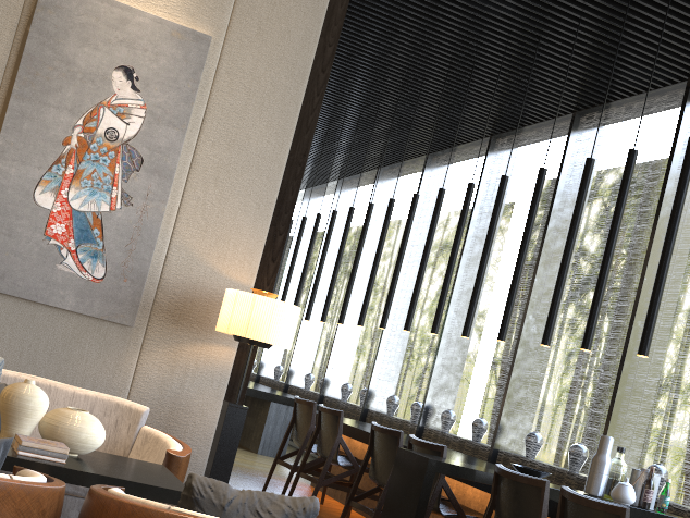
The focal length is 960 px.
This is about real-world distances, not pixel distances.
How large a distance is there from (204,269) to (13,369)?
1041 millimetres

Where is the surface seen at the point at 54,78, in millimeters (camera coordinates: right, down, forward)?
(-1373, -851, 4571)

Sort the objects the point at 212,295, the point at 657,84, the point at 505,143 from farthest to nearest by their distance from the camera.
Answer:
1. the point at 505,143
2. the point at 657,84
3. the point at 212,295

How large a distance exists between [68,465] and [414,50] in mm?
5981

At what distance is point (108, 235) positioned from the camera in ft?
15.2

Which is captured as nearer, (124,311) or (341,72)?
(124,311)

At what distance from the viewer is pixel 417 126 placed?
10.7m

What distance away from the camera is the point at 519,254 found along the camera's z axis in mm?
6817

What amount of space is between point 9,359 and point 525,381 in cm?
535

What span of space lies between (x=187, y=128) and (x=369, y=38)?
3.98 m

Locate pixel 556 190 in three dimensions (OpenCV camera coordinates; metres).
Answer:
(1.92, -0.61, 8.88)

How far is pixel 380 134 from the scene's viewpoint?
11.4 metres

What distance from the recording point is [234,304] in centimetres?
449

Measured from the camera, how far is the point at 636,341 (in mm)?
7347

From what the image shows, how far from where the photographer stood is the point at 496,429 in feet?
28.3

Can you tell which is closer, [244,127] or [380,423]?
[244,127]

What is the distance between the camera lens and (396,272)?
8.70 metres

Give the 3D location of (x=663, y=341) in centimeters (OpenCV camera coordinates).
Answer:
(243, 63, 744)

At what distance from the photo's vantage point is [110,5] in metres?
4.68

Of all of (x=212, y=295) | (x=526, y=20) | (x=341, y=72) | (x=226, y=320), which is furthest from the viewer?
(x=341, y=72)

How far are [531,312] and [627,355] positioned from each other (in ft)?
5.01

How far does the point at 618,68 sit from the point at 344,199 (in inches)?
273

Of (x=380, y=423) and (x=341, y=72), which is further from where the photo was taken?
(x=380, y=423)
